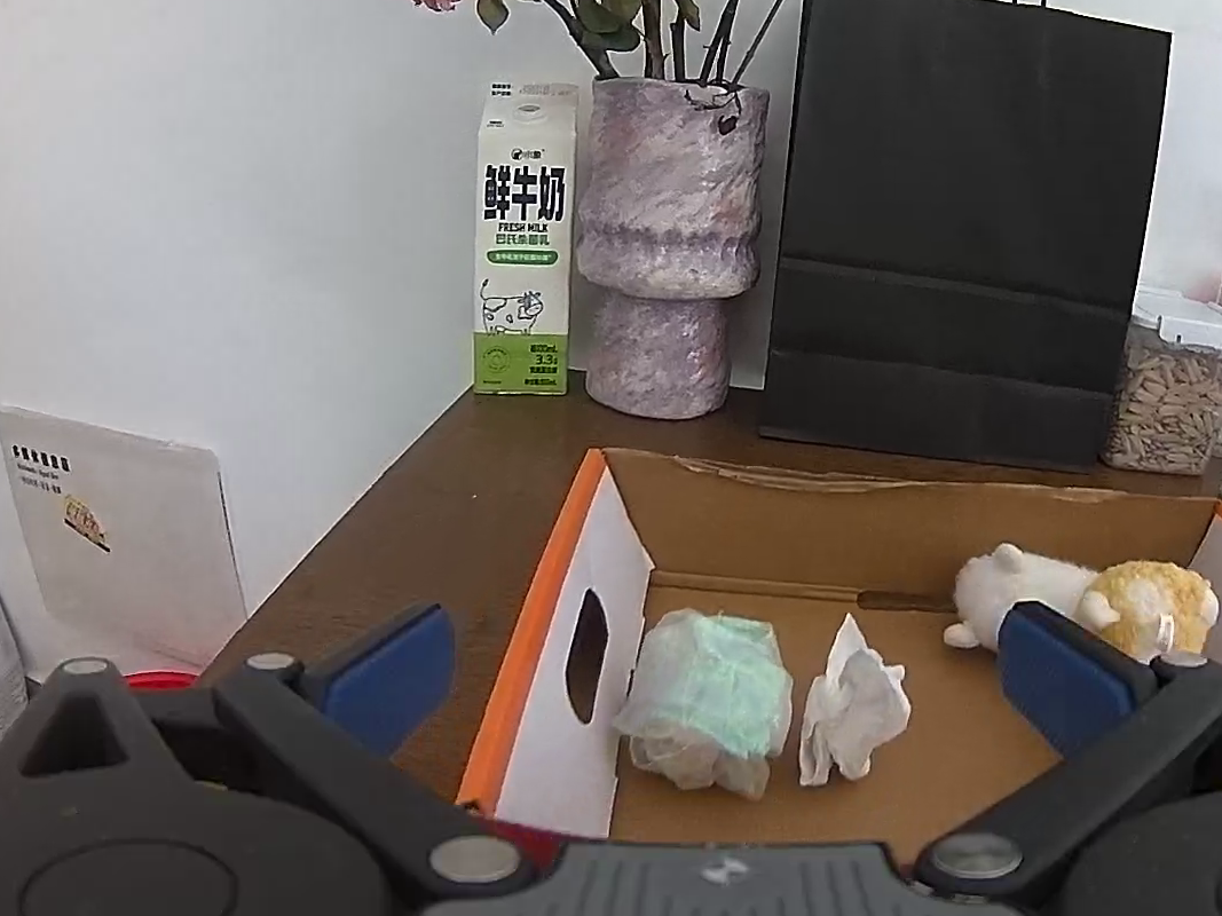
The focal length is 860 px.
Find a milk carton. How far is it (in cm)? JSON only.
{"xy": [528, 131], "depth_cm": 58.0}
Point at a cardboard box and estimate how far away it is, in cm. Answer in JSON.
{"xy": [649, 534], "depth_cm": 41.1}
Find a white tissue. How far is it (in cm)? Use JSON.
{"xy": [859, 704], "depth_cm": 27.2}
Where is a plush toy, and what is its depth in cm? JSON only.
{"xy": [1145, 606], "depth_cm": 28.4}
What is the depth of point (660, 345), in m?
0.61
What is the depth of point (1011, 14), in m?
0.52
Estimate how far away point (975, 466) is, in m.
0.60
